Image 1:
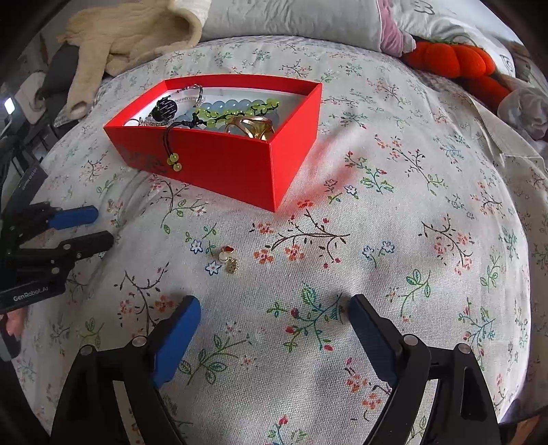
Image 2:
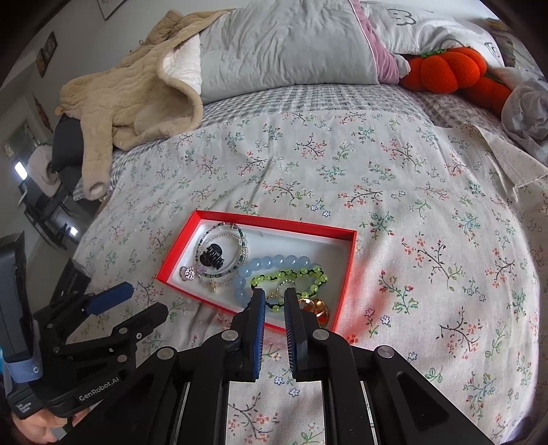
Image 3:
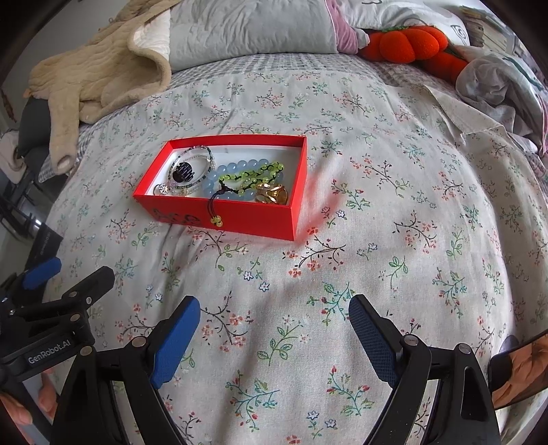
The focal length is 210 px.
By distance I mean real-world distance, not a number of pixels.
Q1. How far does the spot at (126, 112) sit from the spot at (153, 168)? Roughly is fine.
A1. 41 cm

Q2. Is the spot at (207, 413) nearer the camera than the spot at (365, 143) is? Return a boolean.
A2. true

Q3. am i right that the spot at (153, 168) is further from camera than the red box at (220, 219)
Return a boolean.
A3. true

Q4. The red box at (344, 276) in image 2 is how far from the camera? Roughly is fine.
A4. 16 cm

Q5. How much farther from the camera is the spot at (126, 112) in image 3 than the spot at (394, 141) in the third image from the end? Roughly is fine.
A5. 22 cm

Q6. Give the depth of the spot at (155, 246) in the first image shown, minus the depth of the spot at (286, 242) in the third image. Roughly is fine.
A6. -8 cm

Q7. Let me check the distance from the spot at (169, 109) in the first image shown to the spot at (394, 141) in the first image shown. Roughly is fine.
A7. 22 cm

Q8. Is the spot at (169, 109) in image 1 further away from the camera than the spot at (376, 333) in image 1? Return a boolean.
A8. true

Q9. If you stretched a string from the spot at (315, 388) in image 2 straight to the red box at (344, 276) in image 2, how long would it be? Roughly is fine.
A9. 10 cm

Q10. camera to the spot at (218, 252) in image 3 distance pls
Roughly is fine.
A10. 20 cm

